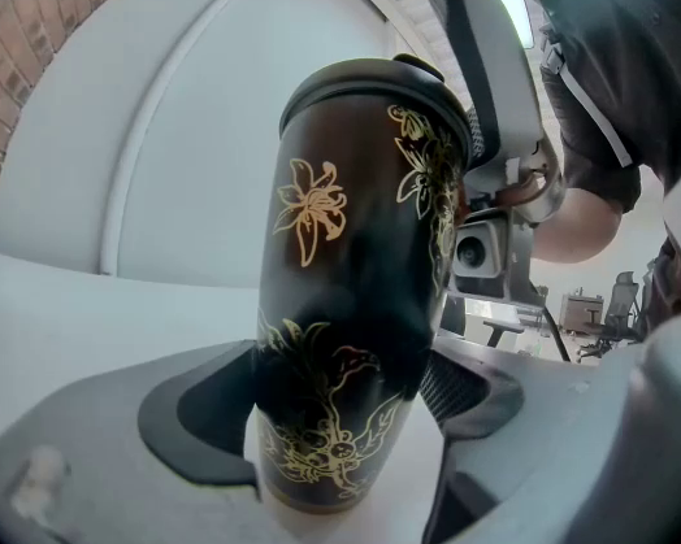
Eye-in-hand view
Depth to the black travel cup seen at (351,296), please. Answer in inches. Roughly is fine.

3

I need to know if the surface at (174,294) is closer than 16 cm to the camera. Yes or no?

No.

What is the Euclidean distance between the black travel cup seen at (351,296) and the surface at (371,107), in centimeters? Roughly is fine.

7

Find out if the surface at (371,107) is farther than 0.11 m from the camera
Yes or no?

No.

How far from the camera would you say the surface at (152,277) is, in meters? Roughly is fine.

0.37

